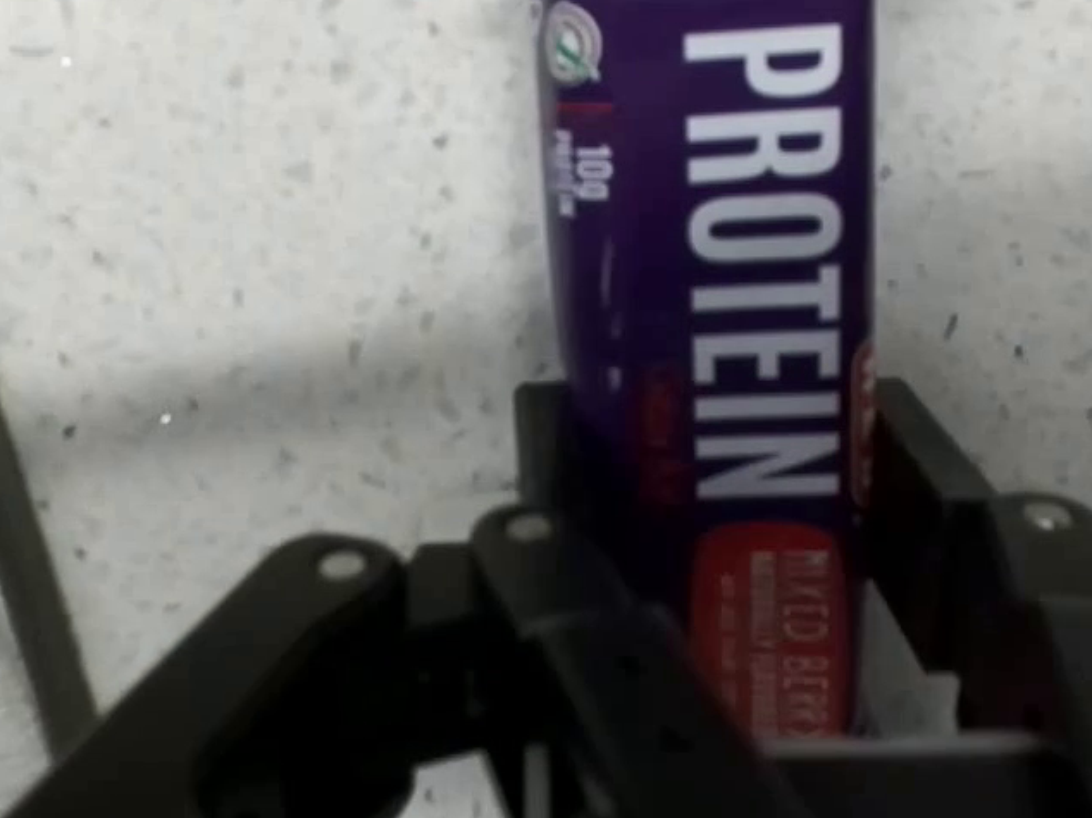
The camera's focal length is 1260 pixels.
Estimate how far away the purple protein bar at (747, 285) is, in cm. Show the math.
True size ~ 3.6 cm
Edges: (551, 266), (870, 297)
Size in pixels = sqrt((870 - 551)**2 + (297 - 266)**2) = 321 px
Distance = focal length * true size / size in pixels = 1260 * 3.6 / 321 = 14.1 cm
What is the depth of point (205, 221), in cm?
16.9
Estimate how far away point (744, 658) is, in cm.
15.3
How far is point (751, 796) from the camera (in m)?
0.08
